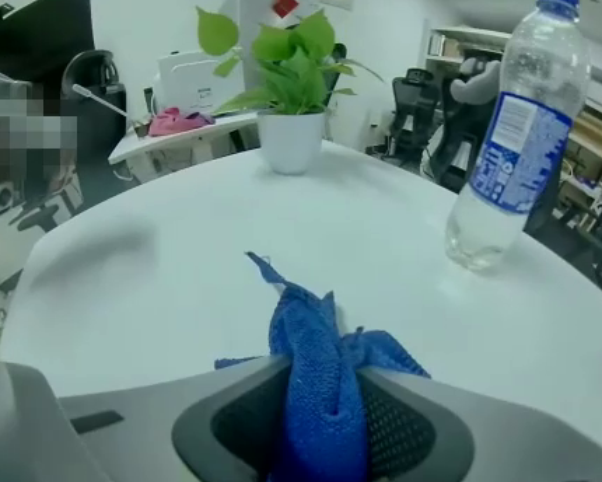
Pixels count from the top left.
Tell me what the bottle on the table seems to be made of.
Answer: It seems to be made of clear plastic.
What is the distance between the camera and the blue cloth at (310, 324)? [mm]
Answer: 102mm.
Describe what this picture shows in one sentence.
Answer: A gripper holds a blue cloth over a round white table with a potted plant and a bottle on it, in an office with chairs and desks behind.
which one closer to camera, the point at (261, 252) or the point at (482, 390)?
Answer: The point at (482, 390).
distance from camera to the point at (458, 345)? [mm]
Answer: 106mm.
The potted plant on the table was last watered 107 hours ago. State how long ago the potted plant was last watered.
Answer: The potted plant was last watered 107 hours ago.
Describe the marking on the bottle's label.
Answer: Blue and white print
